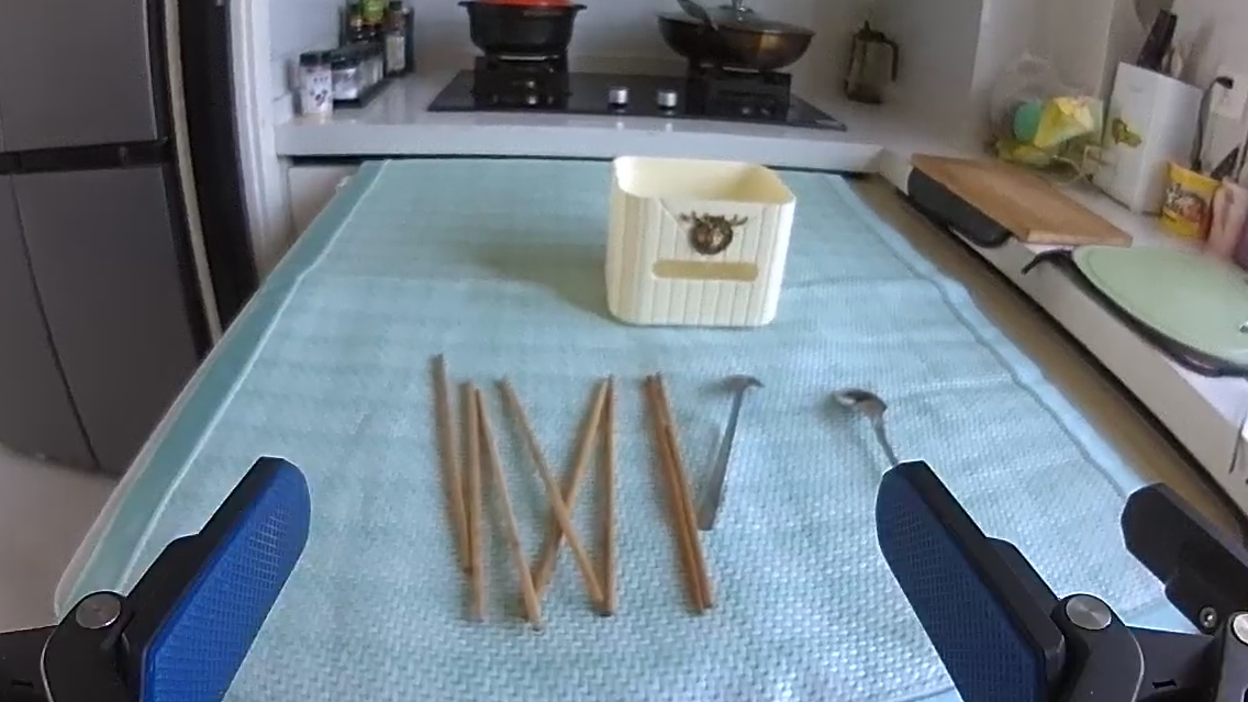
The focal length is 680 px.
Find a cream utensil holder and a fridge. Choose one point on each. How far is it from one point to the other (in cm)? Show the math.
Cream utensil holder: at (694, 232), depth ~ 58.8 cm
Fridge: at (30, 53), depth ~ 87.0 cm
Gap in the image plane ~ 116.2 cm
Depth gap = 87.0 - 58.8 = 28.2 cm
Distance = sqrt(gap in the image plane**2 + depth gap**2) = sqrt(116.2**2 + 28.2**2) = 119.6 cm
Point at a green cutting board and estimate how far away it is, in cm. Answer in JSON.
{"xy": [1171, 311], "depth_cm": 52.5}
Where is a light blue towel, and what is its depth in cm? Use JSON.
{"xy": [371, 688], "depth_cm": 28.1}
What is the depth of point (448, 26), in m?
1.52
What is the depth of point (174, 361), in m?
1.13
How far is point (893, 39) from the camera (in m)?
1.43
